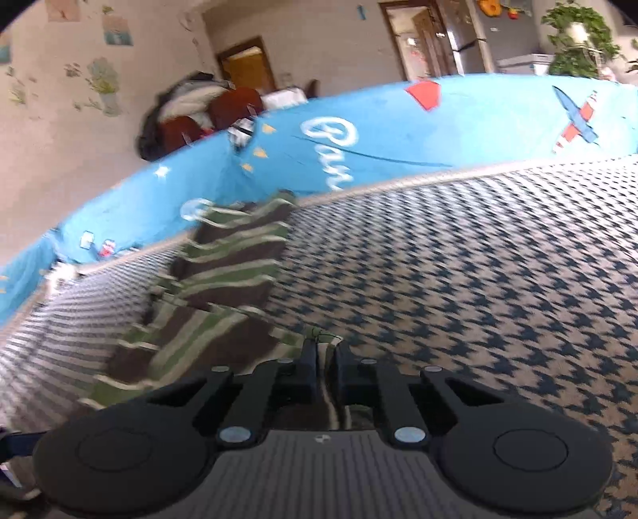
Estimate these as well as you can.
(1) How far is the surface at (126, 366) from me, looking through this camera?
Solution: ~25.0 cm
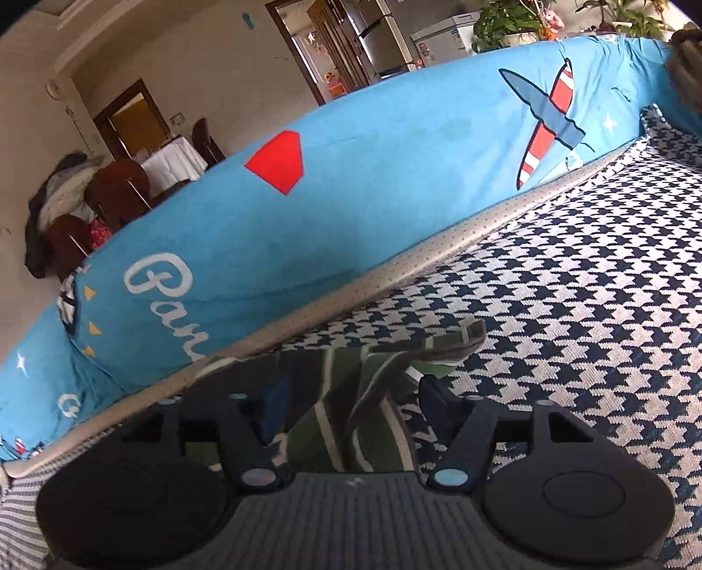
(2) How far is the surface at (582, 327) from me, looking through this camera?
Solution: ~18.5 cm
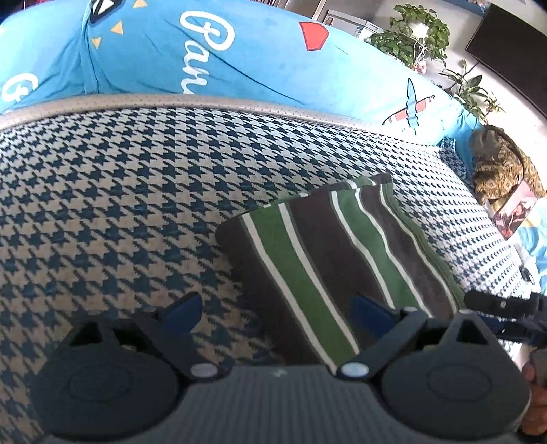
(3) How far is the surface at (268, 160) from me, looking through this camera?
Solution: ~28.8 cm
